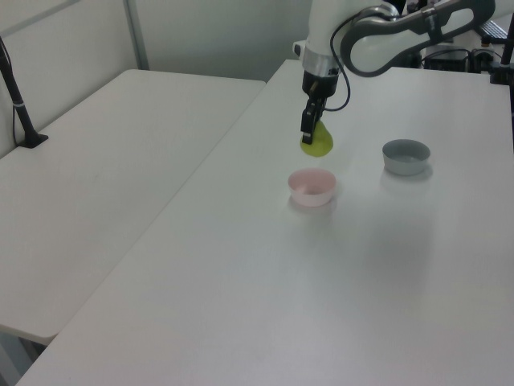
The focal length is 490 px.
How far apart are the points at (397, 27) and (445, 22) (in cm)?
7.7
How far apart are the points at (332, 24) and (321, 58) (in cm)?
7.1
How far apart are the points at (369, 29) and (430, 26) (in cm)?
9.8
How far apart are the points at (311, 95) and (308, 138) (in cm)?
10.8
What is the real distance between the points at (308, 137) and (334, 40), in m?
0.234
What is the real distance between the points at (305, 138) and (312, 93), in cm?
11.4
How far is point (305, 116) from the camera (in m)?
1.045
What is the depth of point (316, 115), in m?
1.090
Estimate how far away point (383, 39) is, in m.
0.841
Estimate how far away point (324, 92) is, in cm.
103.2
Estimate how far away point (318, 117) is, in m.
1.080
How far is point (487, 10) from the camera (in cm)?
79.8
